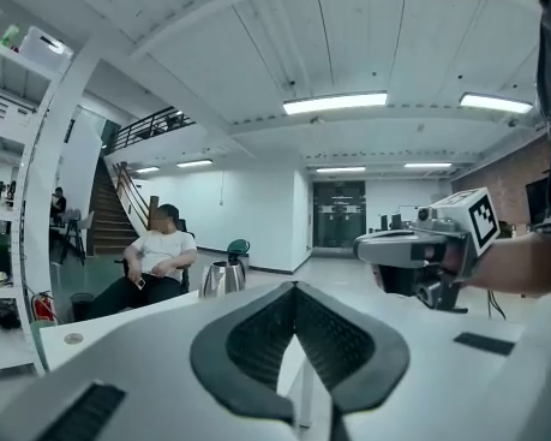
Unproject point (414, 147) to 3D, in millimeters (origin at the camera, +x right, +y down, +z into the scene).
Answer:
(3249, -1636, 3284)

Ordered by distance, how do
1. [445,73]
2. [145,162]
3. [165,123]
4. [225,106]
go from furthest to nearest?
[145,162], [165,123], [225,106], [445,73]

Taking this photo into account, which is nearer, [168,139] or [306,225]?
[168,139]

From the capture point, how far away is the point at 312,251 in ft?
17.76

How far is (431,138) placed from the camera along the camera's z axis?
2758mm

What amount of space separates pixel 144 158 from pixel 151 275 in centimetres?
483.1

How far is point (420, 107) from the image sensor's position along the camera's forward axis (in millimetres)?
1902

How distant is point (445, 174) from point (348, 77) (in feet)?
16.01

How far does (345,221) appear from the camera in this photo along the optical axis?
5.09 m

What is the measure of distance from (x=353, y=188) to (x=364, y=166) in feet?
3.55

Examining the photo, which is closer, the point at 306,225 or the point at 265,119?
the point at 265,119

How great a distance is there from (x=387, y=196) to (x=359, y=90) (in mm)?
3731

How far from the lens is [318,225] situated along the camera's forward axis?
17.517ft

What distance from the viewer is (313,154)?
14.215 ft

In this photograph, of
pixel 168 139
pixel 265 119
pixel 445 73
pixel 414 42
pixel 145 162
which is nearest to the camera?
pixel 414 42

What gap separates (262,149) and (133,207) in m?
3.74

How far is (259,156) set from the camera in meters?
4.28

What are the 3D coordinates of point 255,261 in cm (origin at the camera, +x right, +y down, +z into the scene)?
(-48.9, 97.7, 434.2)

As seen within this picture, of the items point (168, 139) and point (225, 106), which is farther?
point (168, 139)

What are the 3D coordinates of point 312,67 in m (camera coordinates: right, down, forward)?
(0.400, -1.750, 1.615)

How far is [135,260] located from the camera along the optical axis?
4.519ft

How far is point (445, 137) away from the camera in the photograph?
8.480 ft

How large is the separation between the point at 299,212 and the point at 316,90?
2.88 metres
